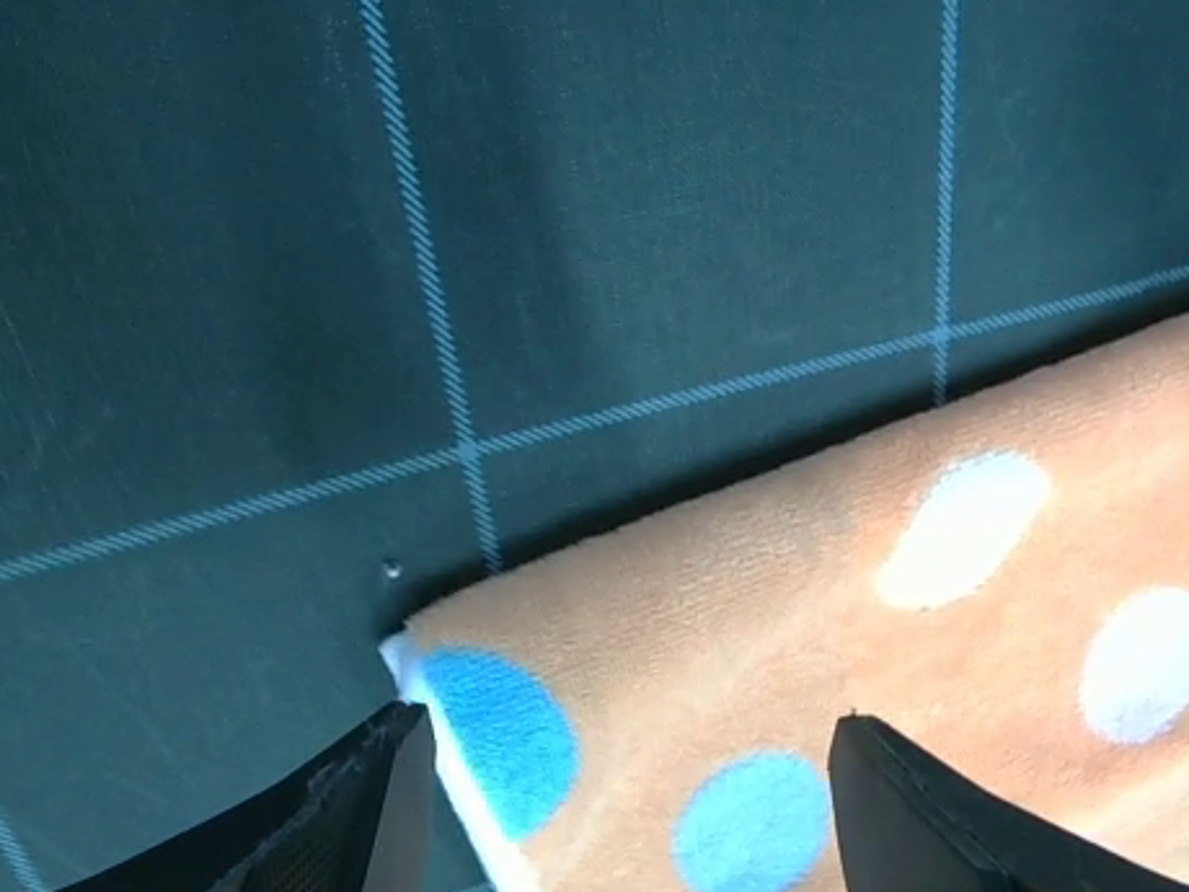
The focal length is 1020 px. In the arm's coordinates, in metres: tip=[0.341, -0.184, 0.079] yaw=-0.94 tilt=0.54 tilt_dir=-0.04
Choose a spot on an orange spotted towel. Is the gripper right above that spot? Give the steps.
Orange spotted towel: pixel (1073, 570)
Where the gripper would land: (524, 560)
Error right in the picture ≈ 0.138 m
Error up in the picture ≈ -0.023 m
Picture right, in the arm's axes = (cos(yaw), sin(yaw)) = (cos(-0.94), sin(-0.94)) = (0.590, -0.808)
Picture up, in the arm's axes = (-sin(yaw), cos(yaw)) = (0.808, 0.590)
Move = error right * picture right + error up * picture up = 0.138 * (0.590, -0.808) + (-0.023) * (0.808, 0.590) = (0.063, -0.125) m
Goal = tip + move = (0.341, -0.184) + (0.063, -0.125) = (0.404, -0.309) m
Length of the move = sqrt(0.063^2 + (-0.125)^2) = 0.140 m
Lined up (within 0.02 m)? 0.140 >= 0.02, so no
